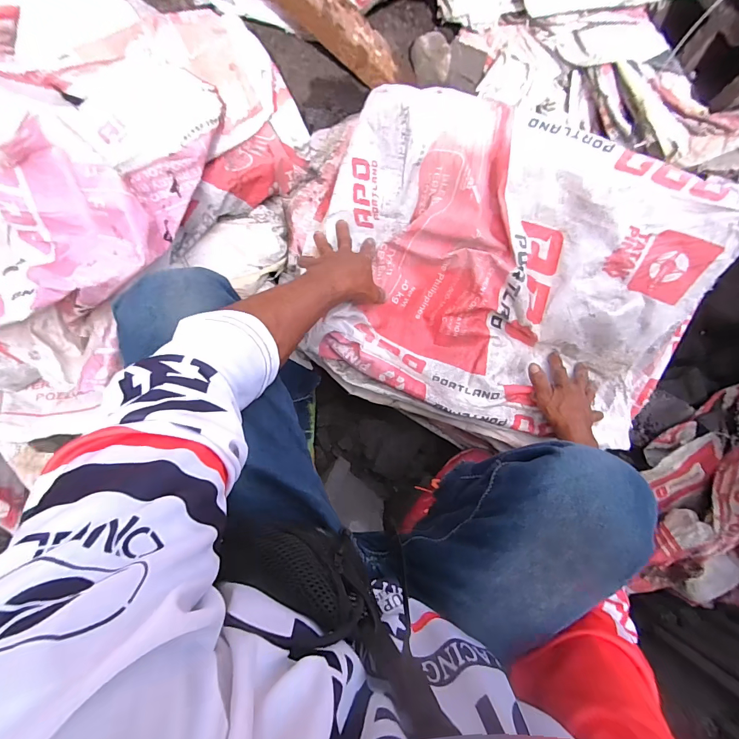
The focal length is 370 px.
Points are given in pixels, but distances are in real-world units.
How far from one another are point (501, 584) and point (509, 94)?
0.920 m

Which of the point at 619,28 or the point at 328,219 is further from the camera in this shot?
the point at 619,28

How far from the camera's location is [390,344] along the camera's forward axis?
0.579 m

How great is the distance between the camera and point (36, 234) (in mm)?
507

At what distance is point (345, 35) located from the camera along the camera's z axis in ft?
2.202

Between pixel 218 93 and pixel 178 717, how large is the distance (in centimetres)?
75.5

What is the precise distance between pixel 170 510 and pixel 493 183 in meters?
0.548

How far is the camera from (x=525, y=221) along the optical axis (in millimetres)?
545

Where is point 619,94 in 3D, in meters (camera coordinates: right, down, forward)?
(0.466, -0.507, 0.695)

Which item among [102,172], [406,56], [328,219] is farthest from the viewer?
[406,56]

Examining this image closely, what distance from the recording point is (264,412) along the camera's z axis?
0.377 meters

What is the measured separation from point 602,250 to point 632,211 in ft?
0.184

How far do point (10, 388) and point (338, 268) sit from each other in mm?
572

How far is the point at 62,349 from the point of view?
0.589m

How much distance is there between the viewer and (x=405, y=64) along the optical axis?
845 millimetres

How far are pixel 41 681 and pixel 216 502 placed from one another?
0.378 feet

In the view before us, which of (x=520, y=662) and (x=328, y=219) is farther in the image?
(x=328, y=219)

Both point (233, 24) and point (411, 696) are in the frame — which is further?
point (233, 24)

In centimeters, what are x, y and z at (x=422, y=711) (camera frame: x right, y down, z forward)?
(3.0, 19.4, 20.1)

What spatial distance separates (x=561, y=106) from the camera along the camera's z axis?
76.9 centimetres

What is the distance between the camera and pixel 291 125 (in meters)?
0.726

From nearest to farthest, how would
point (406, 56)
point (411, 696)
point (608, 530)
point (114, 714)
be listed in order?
point (114, 714), point (411, 696), point (608, 530), point (406, 56)

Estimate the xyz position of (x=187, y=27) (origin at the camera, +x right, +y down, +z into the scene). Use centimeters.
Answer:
(-27.4, -51.6, 60.2)
